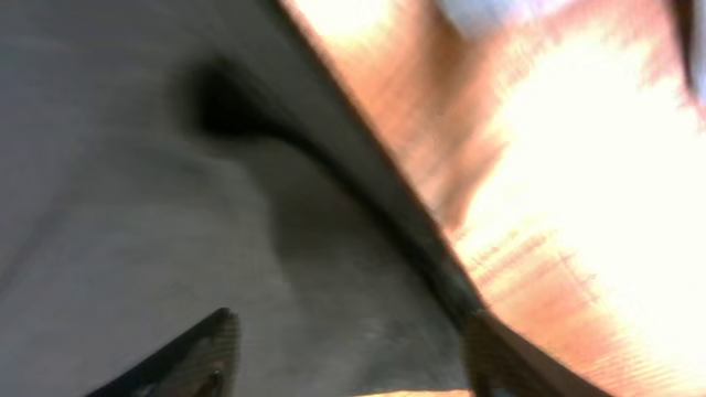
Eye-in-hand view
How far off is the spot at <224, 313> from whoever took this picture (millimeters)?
around 87 millimeters
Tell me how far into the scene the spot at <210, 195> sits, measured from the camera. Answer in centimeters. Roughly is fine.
around 11 centimeters
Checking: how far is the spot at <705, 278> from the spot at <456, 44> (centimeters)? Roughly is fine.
around 10 centimeters
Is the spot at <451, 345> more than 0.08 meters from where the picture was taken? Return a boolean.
true
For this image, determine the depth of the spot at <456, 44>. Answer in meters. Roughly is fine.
around 0.08 meters
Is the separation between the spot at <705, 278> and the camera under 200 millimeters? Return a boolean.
true
